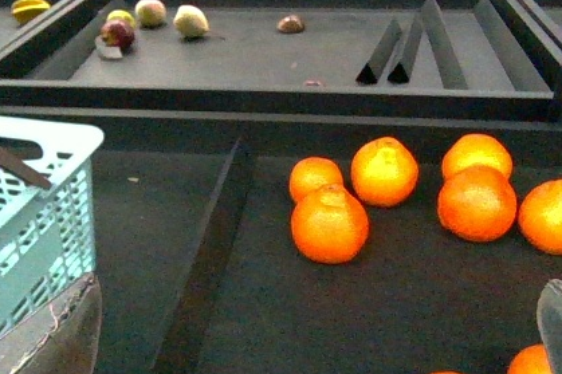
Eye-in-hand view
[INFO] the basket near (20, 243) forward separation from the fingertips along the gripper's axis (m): 0.302
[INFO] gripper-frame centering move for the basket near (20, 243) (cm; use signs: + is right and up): (-23.5, -21.8)
